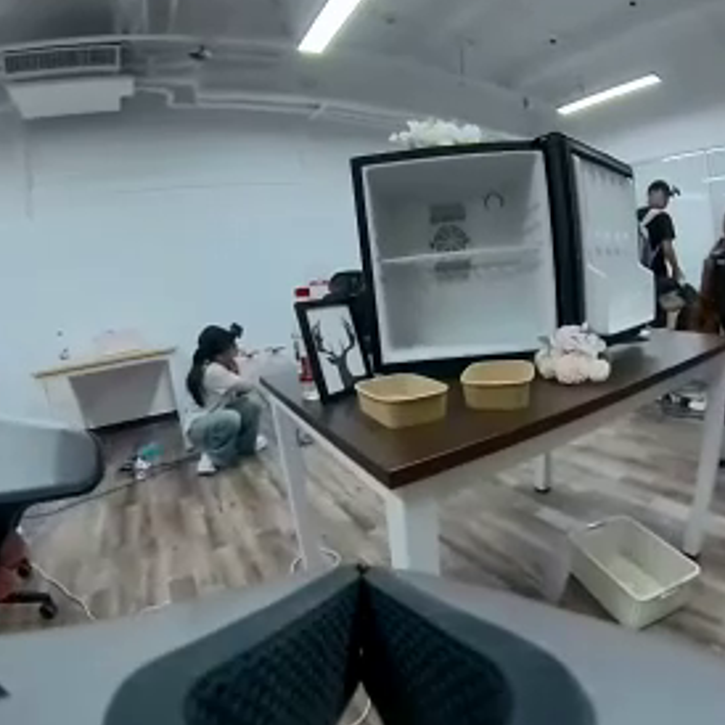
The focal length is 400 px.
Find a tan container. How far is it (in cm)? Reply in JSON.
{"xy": [496, 384], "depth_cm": 60.9}
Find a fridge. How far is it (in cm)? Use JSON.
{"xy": [443, 281], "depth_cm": 102.5}
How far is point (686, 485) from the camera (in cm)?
157.5
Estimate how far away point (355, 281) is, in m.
3.24
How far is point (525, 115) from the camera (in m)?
4.54
